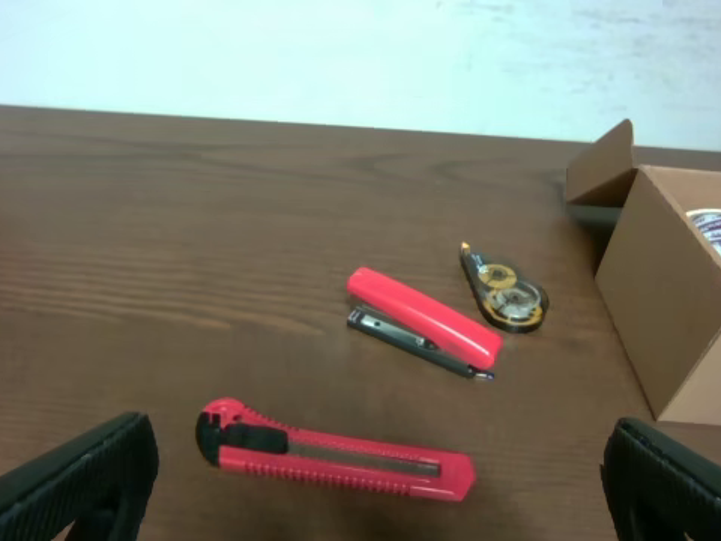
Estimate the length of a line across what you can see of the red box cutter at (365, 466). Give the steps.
Actual size ≈ 14.0 cm
Edge pixels: (198, 427), (466, 491)
Apparent size = √((466 - 198)² + (491 - 427)²) = 276 px
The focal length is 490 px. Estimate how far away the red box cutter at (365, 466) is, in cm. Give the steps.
Depth = focal length · actual size / apparent size = 490 · 14.0 / 276 = 24.9 cm
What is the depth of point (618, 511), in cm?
9.0
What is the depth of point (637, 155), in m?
0.58
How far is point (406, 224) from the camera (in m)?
0.43
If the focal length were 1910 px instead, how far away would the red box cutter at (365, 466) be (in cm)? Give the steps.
Depth = focal length · actual size / apparent size = 1910 · 14.0 / 276 = 96.9 cm
